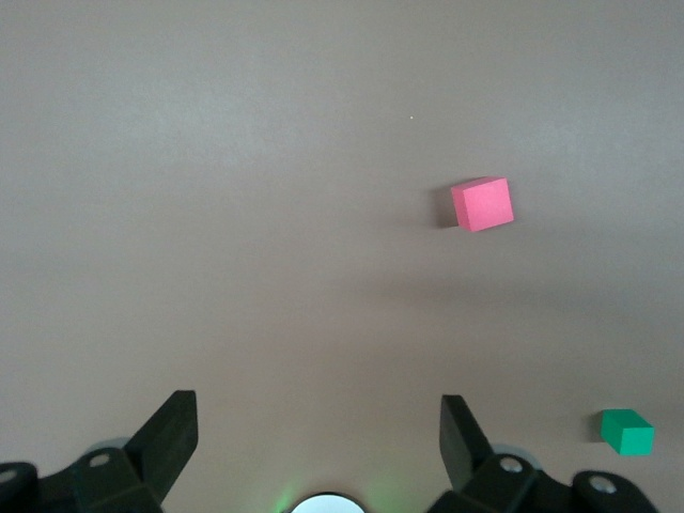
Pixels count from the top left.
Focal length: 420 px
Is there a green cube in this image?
Yep.
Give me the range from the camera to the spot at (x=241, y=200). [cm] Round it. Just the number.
61
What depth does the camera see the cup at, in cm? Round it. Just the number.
Not in frame.
